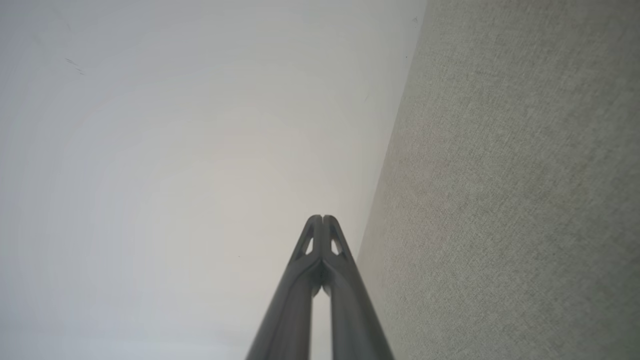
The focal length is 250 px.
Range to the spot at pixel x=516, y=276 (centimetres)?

About 15 centimetres

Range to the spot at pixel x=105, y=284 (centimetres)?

About 70 centimetres

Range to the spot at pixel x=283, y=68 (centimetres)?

About 50 centimetres

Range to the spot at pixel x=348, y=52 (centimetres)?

About 50 centimetres

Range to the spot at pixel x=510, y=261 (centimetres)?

About 15 centimetres

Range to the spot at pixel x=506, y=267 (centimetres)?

About 15 centimetres

